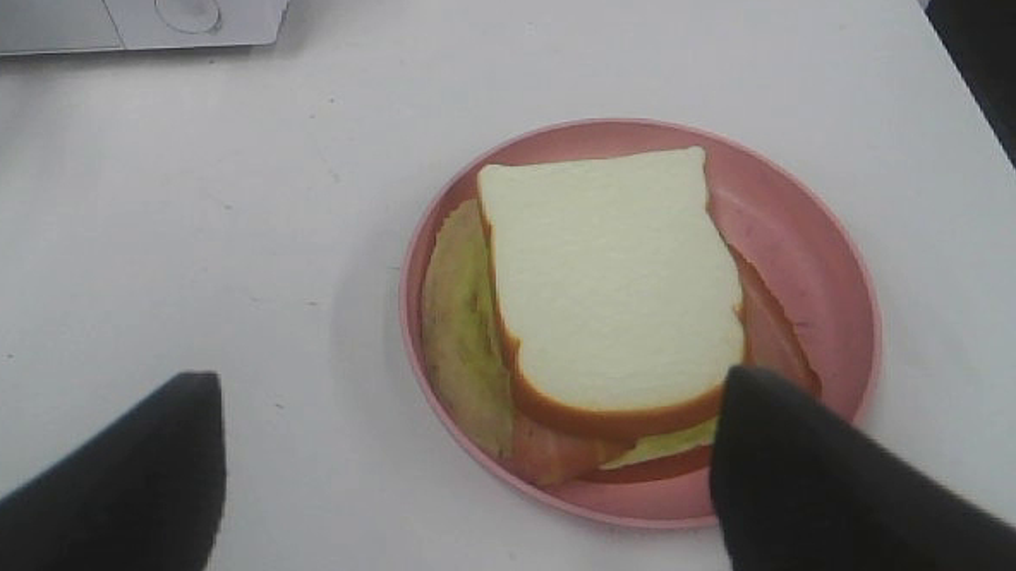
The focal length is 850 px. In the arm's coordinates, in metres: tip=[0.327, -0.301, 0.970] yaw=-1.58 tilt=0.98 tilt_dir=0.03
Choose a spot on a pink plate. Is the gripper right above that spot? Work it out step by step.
Pink plate: at (812, 261)
Going straight down, the gripper lands: below the image
Offset right in the image: about 0.157 m
Offset up in the image: about 0.171 m
Image right, in the arm's axes = (cos(yaw), sin(yaw)) = (cos(-1.58), sin(-1.58)) = (-0.009, -1.000)
Image up, in the arm's axes = (-sin(yaw), cos(yaw)) = (1.000, -0.009)
Move = offset right * image right + offset up * image up = 0.157 * (-0.009, -1.000) + 0.171 * (1.000, -0.009) = (0.170, -0.159) m
Target = tip + move = (0.327, -0.301) + (0.170, -0.159) = (0.497, -0.460) m
Length of the move = sqrt(0.170^2 + (-0.159)^2) = 0.233 m
Lined up (within 0.02 m)? 0.233 >= 0.02, so no
